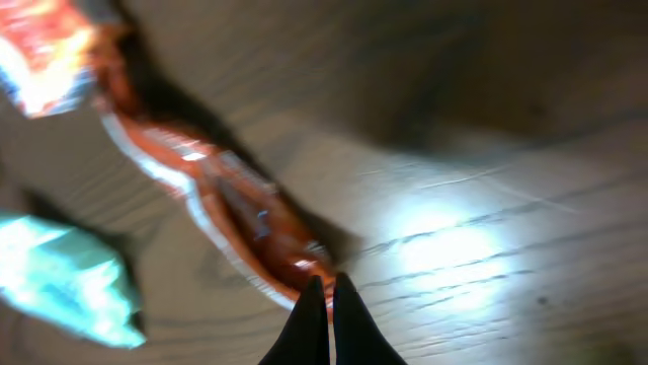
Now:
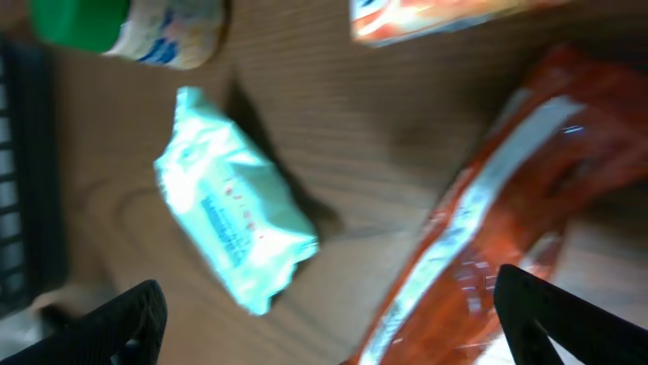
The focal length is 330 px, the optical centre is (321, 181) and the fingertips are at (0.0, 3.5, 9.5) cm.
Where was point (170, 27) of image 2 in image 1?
out of view
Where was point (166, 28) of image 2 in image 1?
out of view
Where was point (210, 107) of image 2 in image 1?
[5, 214]
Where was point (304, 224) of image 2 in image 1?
[109, 254]
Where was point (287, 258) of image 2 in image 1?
[106, 284]
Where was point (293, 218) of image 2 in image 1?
[99, 255]
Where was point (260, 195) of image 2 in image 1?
[68, 253]
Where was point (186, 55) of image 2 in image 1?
out of view
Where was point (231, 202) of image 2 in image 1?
[57, 273]
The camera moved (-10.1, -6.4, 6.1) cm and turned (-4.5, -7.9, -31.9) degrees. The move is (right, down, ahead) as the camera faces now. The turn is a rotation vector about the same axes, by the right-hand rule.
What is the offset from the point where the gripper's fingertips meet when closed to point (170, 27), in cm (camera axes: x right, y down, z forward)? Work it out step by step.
Match in image 1: out of view, so can't triangulate
Depth ≈ 18.2 cm
Right of the camera = (x - centre x) · depth / focal length = (170 - 321) · 18.2 / 330 = -8.3 cm
Down from the camera = (y - centre y) · depth / focal length = (27 - 181) · 18.2 / 330 = -8.5 cm
Offset = (right, down, depth) - fingertips = (-8.3, -8.5, 18.2) - (0.0, 3.5, 9.5) = (-8.3, -12.0, 8.7) cm
Would the fingertips close on that exact spot? no
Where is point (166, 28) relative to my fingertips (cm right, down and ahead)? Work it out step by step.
Match in image 1: out of view, so can't triangulate
Depth ≈ 18.1 cm
Right of the camera = (x - centre x) · depth / focal length = (166 - 321) · 18.1 / 330 = -8.5 cm
Down from the camera = (y - centre y) · depth / focal length = (28 - 181) · 18.1 / 330 = -8.4 cm
Offset = (right, down, depth) - fingertips = (-8.5, -8.4, 18.1) - (0.0, 3.5, 9.5) = (-8.5, -11.9, 8.6) cm
Would the fingertips close on that exact spot? no
